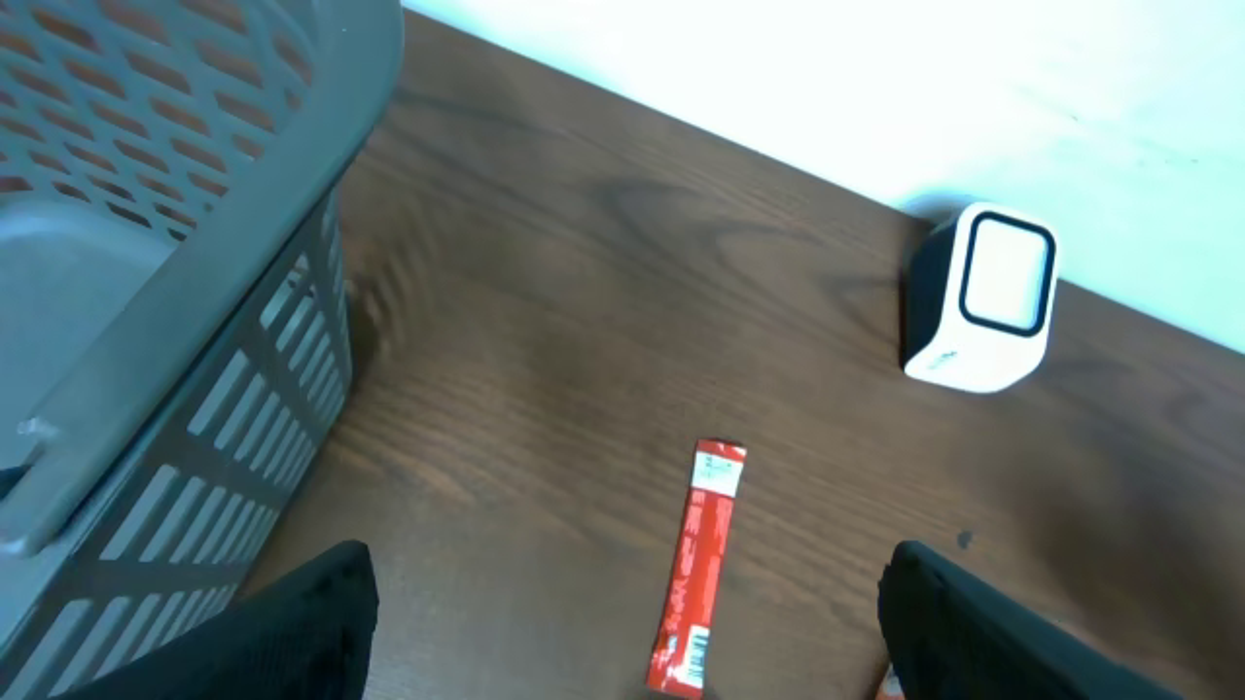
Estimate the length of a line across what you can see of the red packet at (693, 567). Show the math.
Real span ~ 3.2 cm
Edges: (673, 563), (720, 573)
Apparent span = sqrt((720 - 673)**2 + (573 - 563)**2) = 48 px
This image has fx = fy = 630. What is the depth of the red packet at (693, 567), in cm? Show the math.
Distance = focal length * real span / apparent span = 630 * 3.2 / 48 = 42.0 cm
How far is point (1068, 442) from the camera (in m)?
0.512
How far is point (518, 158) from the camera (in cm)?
48.7
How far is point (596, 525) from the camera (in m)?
0.401
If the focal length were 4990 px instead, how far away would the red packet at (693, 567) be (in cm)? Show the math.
Distance = focal length * real span / apparent span = 4990 * 3.2 / 48 = 332.7 cm
